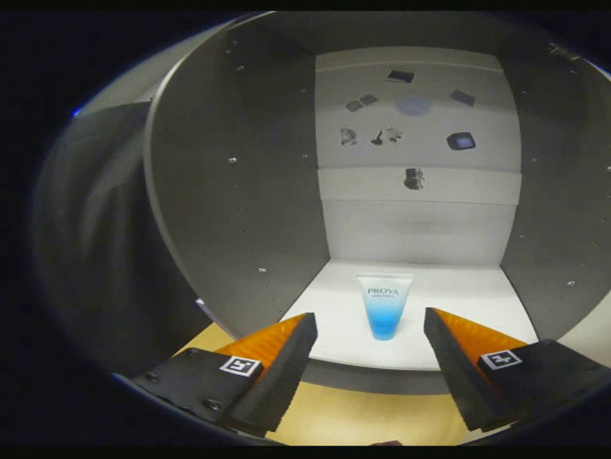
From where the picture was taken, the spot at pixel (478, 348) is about 0.07 m away.
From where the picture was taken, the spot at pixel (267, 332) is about 0.12 m away.
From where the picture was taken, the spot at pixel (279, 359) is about 0.09 m away.
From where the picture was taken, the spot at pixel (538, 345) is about 0.05 m away.
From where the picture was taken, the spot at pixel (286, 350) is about 0.10 m away.
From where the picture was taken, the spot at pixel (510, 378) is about 0.04 m away.
